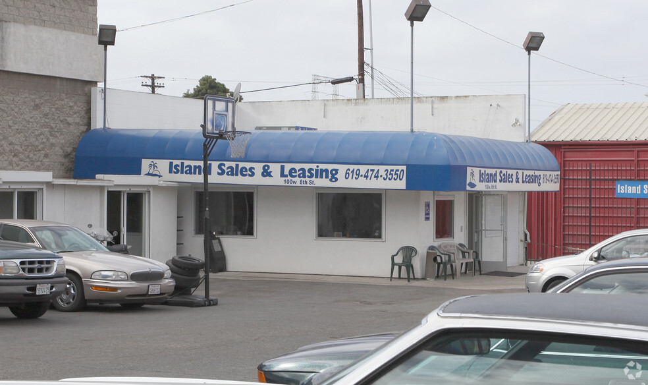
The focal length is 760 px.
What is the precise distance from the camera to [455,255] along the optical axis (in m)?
20.7

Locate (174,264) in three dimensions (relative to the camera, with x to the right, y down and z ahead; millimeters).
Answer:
(-3038, 1462, 15352)

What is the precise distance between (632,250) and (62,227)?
10.7 metres

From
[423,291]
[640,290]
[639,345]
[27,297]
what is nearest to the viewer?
[639,345]

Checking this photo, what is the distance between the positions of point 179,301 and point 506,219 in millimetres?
12366

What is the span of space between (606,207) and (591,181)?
6.21 feet

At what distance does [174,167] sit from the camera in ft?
71.9

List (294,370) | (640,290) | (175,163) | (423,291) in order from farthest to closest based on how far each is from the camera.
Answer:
1. (175,163)
2. (423,291)
3. (640,290)
4. (294,370)

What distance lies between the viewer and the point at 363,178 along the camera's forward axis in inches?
784

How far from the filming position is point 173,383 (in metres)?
3.79

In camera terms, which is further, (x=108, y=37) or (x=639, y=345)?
(x=108, y=37)

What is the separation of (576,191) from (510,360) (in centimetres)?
2436

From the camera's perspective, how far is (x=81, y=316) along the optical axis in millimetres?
13414

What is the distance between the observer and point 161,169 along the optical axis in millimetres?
22094

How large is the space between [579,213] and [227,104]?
1462 cm

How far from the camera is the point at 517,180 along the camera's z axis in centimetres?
2192

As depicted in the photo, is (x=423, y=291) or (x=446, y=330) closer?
(x=446, y=330)

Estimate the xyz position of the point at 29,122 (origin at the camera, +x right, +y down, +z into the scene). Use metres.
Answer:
(-8.58, -2.03, 22.09)

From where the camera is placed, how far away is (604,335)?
106 inches

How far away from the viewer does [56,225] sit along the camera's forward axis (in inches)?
586

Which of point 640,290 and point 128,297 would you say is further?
point 128,297

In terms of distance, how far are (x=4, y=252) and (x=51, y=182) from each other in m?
7.21

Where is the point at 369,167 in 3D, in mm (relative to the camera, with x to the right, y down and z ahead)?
(1197, -646, 19797)
